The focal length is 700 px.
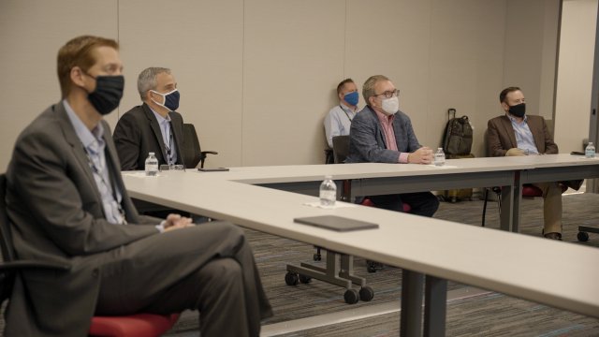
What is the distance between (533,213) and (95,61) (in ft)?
20.2

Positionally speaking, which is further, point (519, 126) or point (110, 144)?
point (519, 126)

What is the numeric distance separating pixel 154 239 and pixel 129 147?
2091 mm

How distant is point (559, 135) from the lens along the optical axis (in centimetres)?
930

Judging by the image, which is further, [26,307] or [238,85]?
[238,85]

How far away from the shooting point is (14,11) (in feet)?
17.9

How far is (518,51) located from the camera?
351 inches

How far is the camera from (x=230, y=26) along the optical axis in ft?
21.7

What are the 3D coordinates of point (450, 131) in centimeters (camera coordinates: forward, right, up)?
(844, 183, 45)

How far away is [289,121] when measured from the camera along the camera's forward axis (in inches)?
282

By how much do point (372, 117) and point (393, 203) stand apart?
0.66 m

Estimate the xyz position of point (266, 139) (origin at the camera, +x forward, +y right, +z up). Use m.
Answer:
(7.00, -0.33, 0.30)

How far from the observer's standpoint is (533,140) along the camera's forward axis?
20.7 ft

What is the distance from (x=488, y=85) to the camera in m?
8.98

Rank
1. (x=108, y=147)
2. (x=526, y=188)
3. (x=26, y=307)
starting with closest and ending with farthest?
1. (x=26, y=307)
2. (x=108, y=147)
3. (x=526, y=188)

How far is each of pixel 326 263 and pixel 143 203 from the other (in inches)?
61.7

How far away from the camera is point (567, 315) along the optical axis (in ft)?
12.6

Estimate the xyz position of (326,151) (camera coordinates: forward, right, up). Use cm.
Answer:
(721, 28, 18)

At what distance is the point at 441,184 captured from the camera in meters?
4.37

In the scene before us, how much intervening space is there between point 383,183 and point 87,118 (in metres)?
2.22

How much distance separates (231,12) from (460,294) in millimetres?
3781

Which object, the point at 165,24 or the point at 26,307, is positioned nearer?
the point at 26,307

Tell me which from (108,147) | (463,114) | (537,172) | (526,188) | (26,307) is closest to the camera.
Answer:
(26,307)
